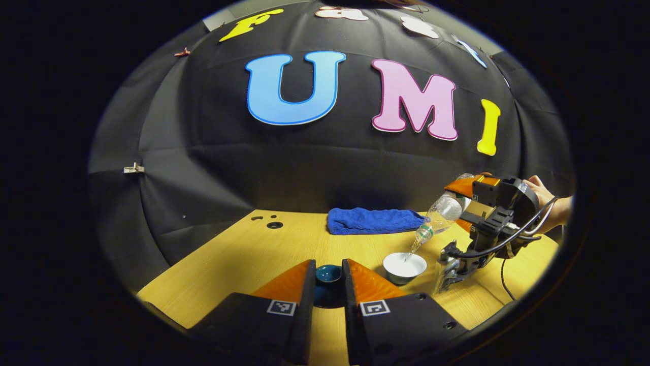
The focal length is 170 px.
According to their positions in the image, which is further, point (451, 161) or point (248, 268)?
point (451, 161)

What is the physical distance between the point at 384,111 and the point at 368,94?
79mm

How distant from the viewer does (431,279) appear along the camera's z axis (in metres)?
0.21

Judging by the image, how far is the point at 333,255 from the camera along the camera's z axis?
13.60 inches

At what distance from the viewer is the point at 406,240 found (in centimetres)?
39.9

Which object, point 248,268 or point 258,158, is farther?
point 258,158

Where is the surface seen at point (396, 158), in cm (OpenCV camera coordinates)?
(24.0, -10.6, 50.6)

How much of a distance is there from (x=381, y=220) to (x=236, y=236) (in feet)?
1.51

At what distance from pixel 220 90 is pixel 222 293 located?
0.65m

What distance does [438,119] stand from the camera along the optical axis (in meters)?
0.43

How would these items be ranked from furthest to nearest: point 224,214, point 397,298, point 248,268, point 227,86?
point 224,214
point 227,86
point 248,268
point 397,298

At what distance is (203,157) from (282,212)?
15.92 inches

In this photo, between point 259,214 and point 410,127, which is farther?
point 259,214

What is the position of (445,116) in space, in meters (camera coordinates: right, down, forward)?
(0.443, -0.294, 0.422)

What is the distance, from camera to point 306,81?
40.0 centimetres

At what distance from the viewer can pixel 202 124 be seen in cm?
42.7

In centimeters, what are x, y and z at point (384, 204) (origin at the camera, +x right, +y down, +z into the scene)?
(22.4, 7.7, 58.1)

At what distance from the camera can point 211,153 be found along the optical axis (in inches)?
18.96

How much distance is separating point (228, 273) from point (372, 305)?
30.0 cm

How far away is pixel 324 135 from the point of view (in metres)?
0.48

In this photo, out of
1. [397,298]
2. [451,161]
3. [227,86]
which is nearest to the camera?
[397,298]

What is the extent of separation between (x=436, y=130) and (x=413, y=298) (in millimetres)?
601

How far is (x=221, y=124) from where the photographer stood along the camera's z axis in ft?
1.44
